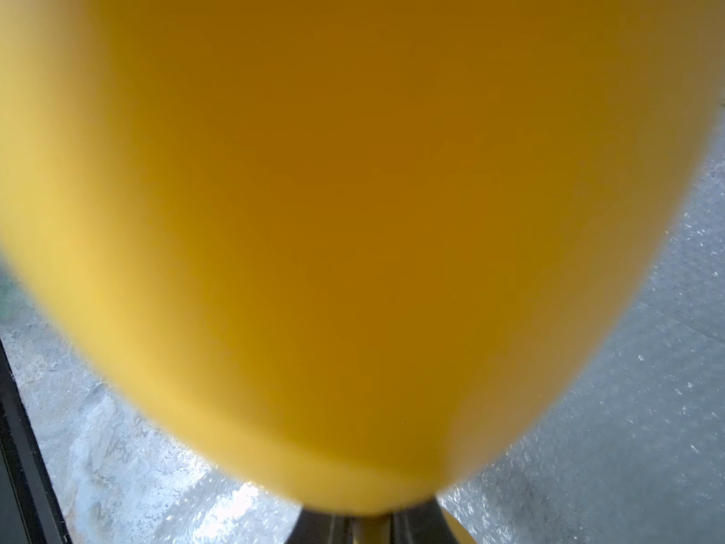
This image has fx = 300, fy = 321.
Prompt: What's the depth to the spot at pixel 11,324? (in mm) Answer in a sentence.
Response: The camera's distance to the spot at pixel 11,324 comes out to 302 mm.

Prompt: The spot at pixel 509,457 is how far from the spot at pixel 226,484? (in mm) Answer in a sentence.
Response: The distance separating the spot at pixel 226,484 and the spot at pixel 509,457 is roughly 203 mm.

Prompt: Camera distance of the spot at pixel 192,453? (in mm) Answer in a sentence.
Response: The spot at pixel 192,453 appears at a camera distance of 234 mm.

Prompt: From the camera's viewpoint, is the spot at pixel 226,484 closer in than the spot at pixel 703,266?
Response: Yes.

